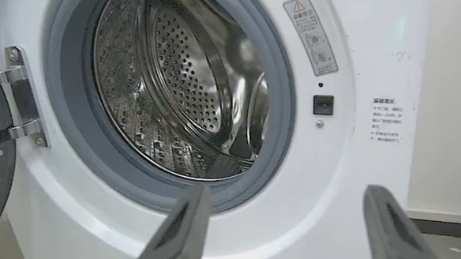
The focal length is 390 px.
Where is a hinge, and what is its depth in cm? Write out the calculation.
Pixel: (13, 77)
Edges: (4, 55), (26, 136)
Span in pixels = sqrt((26 - 4)^2 + (136 - 55)^2) = 84 px
Physical span ≈ 11.0 cm
Distance = focal length * physical span / span in pixels = 390 * 11.0 / 84 = 51.1 cm
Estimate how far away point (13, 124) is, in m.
0.51
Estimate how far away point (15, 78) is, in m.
0.50
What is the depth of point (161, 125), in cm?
81.7
